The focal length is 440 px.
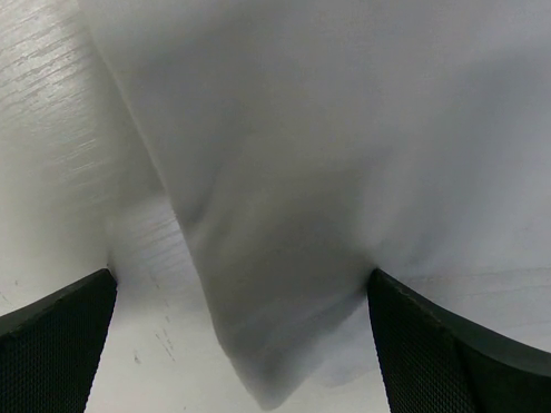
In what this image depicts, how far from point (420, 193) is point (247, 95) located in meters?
0.059

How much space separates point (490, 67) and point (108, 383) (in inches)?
6.97

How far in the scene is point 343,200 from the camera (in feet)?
0.444

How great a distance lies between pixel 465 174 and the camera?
0.129m

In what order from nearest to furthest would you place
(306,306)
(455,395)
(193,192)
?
(455,395), (193,192), (306,306)

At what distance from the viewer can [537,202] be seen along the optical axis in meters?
0.135

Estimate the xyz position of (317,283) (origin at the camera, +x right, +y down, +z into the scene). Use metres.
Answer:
(0.015, 0.027, 0.153)

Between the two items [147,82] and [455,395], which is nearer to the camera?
[455,395]

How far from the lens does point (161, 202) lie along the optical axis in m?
0.135

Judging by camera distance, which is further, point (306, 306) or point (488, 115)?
point (306, 306)

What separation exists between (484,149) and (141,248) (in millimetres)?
109

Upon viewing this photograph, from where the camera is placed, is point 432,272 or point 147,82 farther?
point 432,272

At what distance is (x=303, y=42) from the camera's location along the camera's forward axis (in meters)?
0.111

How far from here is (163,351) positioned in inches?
6.64

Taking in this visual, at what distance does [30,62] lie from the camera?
0.111m

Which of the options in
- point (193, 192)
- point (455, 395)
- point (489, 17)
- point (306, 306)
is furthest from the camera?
point (306, 306)

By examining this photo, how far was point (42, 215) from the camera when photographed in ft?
0.439

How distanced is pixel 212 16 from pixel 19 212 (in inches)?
3.30

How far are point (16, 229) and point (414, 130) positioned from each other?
0.125 metres

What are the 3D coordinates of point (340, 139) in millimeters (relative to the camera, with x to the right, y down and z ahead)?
(18, -19, 125)

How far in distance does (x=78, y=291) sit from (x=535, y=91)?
0.435 ft

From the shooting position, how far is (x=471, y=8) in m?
0.107

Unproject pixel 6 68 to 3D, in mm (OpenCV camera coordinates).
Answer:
(-70, -36, 111)
